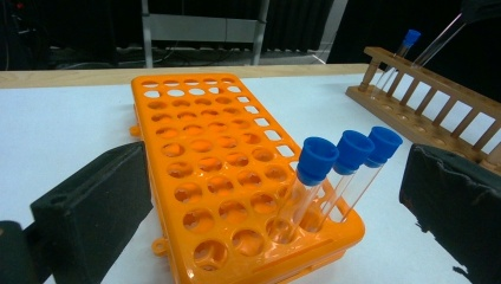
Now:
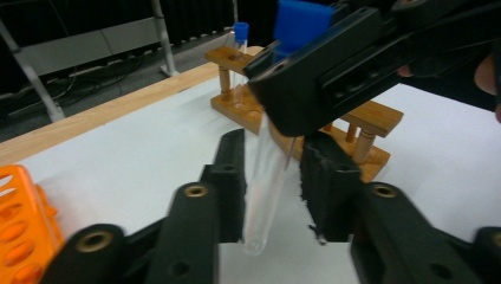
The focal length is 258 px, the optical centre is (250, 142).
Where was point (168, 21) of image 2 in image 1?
[266, 28]
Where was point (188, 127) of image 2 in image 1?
[328, 100]
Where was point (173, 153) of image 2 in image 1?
[320, 113]
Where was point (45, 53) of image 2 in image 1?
[163, 23]
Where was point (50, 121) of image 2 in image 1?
hidden
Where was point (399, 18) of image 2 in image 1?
moved
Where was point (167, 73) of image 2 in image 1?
hidden
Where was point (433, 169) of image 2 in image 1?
out of view
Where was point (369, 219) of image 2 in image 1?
on the gripper
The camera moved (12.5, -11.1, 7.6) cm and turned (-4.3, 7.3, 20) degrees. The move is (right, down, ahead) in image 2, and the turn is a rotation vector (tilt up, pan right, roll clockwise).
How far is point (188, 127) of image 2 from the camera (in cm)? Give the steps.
In image 1: (328, 100)
Lens distortion: small
With the camera's turn undone = (328, 100) rotated by (4.3, -7.3, -20) degrees = (273, 63)
Parallax in x = 273 - 188 = 85 px
Pixels from centre = 273 - 250 = 23 px
Depth = (focal length · move right - pixels from centre · move ahead) / parallax = (258 · 12.5 - 23 · 7.6) / 85 = (3225 - 174.8) / 85 = 3050.2 / 85 = 35.9 cm
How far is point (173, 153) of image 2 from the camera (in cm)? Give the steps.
In image 1: (320, 113)
Lens distortion: small
With the camera's turn undone = (320, 113) rotated by (4.3, -7.3, -20) degrees = (270, 78)
Parallax in x = 270 - 173 = 97 px
Pixels from centre = 270 - 250 = 20 px
Depth = (focal length · move right - pixels from centre · move ahead) / parallax = (258 · 12.5 - 20 · 7.6) / 97 = (3225 - 152) / 97 = 3073 / 97 = 31.7 cm
